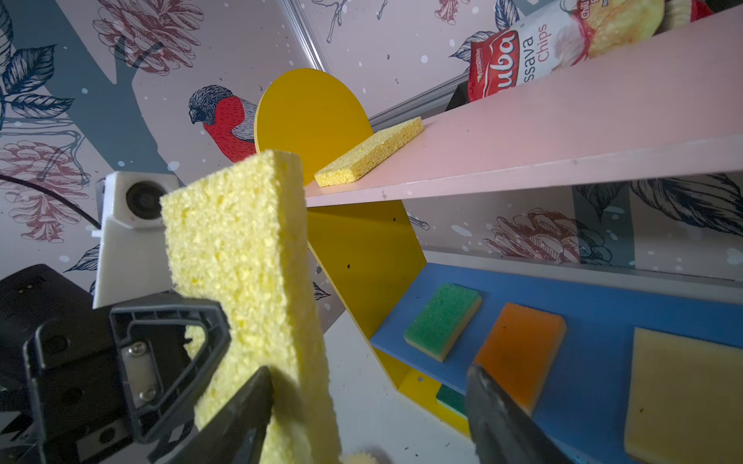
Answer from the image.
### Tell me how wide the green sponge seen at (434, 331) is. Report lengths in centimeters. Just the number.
6.6

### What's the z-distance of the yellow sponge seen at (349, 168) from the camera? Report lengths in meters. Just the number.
0.251

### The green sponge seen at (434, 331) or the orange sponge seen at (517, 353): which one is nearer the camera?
orange sponge

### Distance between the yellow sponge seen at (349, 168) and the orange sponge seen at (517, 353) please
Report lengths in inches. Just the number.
10.8

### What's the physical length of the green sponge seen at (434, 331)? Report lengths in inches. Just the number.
4.6

